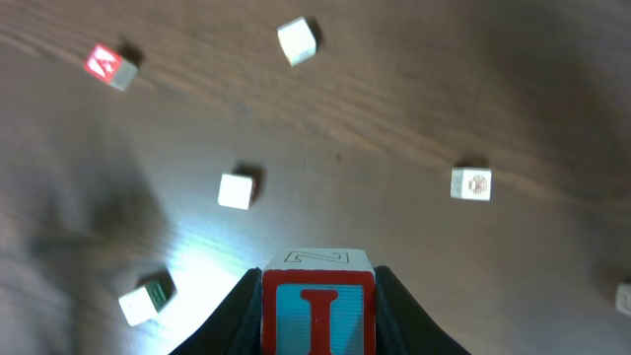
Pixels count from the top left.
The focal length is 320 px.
the plain cream cube at (238, 183) width	3.2 cm
lens-to-red-edged block at (318, 280) distance	8.0 cm
Euclidean the plain cream cube at (238, 183)–the red-edged block at (318, 280)	25.6 cm
the plain cream cube at (238, 183) depth (from camera)	32.3 cm
